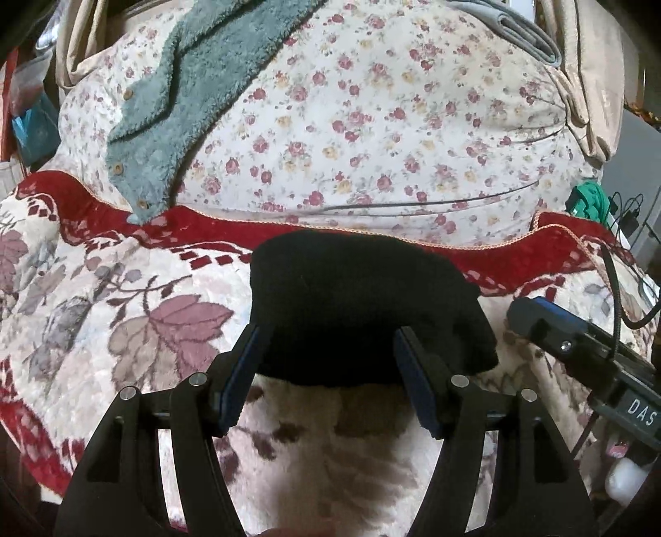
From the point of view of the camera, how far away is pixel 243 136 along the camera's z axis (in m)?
0.385

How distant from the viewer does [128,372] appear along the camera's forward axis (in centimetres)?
16.9

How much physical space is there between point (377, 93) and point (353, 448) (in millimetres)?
509

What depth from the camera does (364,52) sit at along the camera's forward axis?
0.335 meters

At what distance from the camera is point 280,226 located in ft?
1.356

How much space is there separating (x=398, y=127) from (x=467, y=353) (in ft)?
1.277

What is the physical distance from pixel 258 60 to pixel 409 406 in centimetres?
55.0

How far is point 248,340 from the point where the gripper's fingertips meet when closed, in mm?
47

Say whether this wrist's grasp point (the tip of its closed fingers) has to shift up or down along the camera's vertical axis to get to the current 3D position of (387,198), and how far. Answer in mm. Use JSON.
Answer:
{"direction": "up", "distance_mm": 154}

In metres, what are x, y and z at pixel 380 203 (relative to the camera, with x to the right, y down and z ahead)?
(0.086, -0.110, 0.401)

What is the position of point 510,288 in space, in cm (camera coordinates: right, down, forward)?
(32.0, 3.2, 36.3)

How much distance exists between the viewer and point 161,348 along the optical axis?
197 millimetres

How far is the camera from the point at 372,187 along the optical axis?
400 mm

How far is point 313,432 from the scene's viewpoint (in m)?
0.167

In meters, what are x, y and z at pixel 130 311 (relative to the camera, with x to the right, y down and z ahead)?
(-0.219, 0.046, 0.218)

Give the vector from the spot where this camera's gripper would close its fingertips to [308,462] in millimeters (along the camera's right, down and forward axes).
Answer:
(-14, 107, 18)

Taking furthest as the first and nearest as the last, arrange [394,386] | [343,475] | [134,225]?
1. [134,225]
2. [394,386]
3. [343,475]

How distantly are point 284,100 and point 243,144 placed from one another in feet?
0.357

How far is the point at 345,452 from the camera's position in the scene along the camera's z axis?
0.157 m

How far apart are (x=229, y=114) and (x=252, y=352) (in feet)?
1.473

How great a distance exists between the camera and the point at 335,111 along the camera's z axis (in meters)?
0.384

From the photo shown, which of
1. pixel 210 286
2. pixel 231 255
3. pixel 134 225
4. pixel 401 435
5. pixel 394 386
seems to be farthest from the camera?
pixel 134 225

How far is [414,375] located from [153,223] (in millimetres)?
418

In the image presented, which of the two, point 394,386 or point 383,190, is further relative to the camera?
point 383,190

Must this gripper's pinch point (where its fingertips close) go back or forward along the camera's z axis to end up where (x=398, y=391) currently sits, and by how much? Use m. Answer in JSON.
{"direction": "forward", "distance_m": 0.066}

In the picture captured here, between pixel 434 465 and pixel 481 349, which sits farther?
pixel 481 349

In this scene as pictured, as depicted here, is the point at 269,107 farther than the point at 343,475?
Yes
